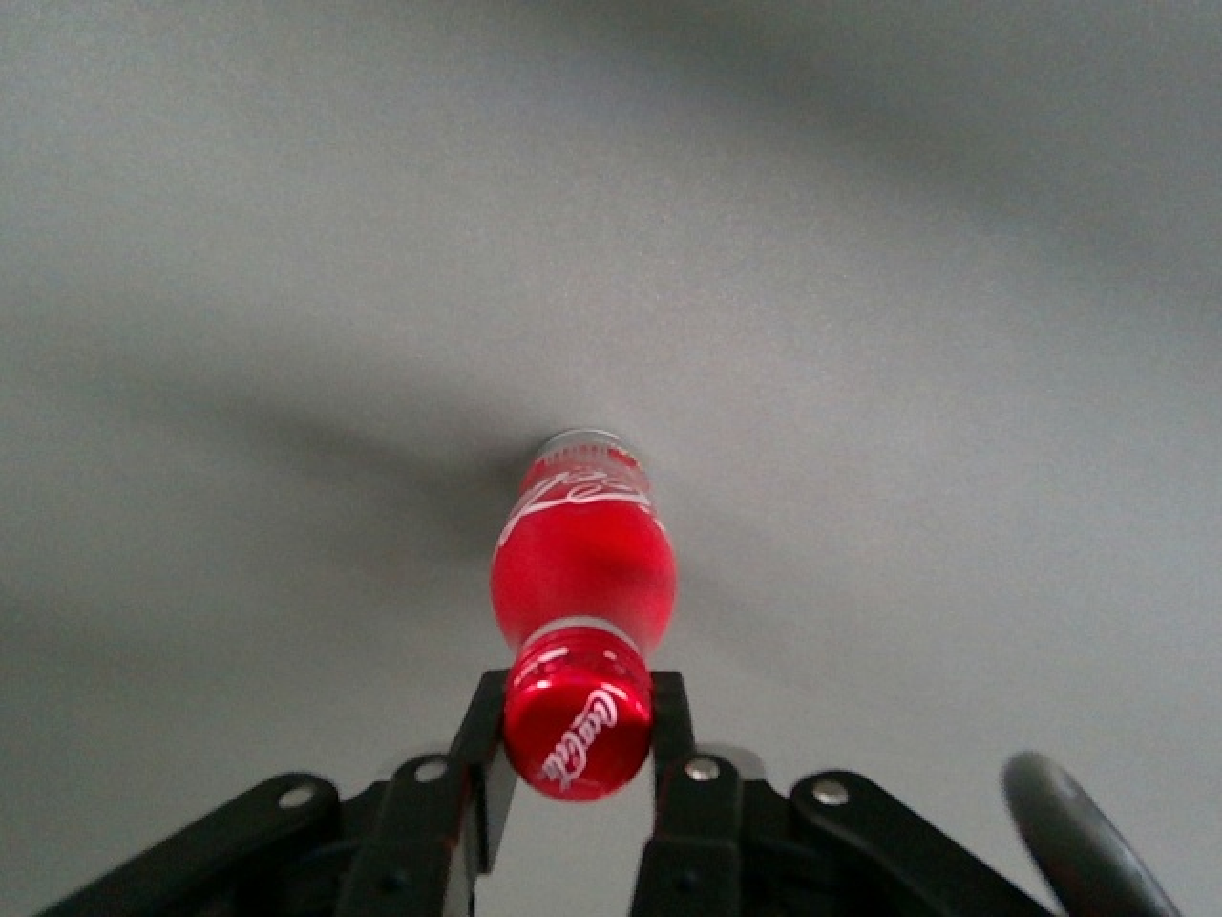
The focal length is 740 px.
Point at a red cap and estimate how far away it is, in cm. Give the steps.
Pixel: (579, 692)
Edge pixels: (578, 625), (578, 799)
Size in the image = 799 - 625 = 174 px
True size ≈ 3.0 cm
Depth = focal length * true size / size in the image = 740 * 3.0 / 174 = 12.8 cm
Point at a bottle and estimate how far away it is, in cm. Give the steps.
Pixel: (583, 562)
Edge pixels: (497, 615), (669, 615)
Size in the image = 669 - 497 = 172 px
True size ≈ 4.2 cm
Depth = focal length * true size / size in the image = 740 * 4.2 / 172 = 18.1 cm
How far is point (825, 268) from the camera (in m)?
0.293
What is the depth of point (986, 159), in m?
0.288
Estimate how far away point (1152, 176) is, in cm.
29.2
